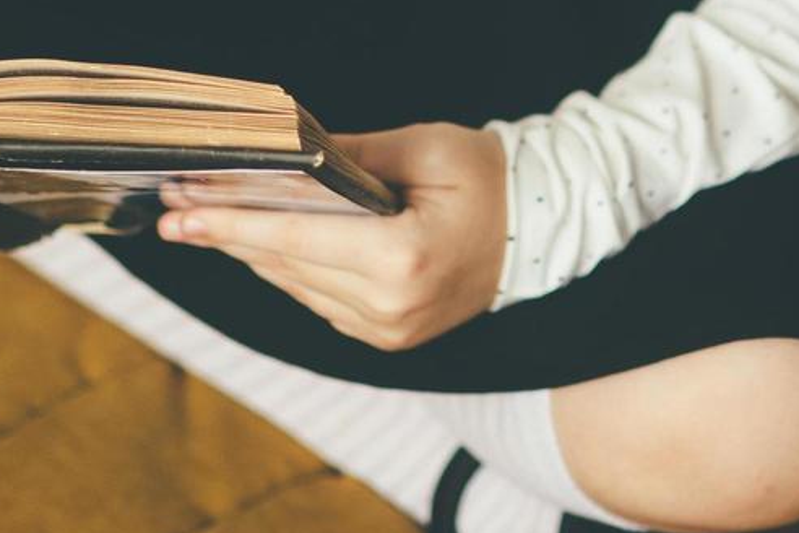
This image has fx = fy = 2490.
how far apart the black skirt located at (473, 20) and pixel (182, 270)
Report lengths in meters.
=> 0.125 m.
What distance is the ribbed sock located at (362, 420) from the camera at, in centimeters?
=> 84.0 cm.
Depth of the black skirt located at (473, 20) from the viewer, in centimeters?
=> 78.5 cm.
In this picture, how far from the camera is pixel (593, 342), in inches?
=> 28.0 in.
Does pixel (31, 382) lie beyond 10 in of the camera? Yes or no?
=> Yes.
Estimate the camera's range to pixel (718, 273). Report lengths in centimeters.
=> 71.1 cm.
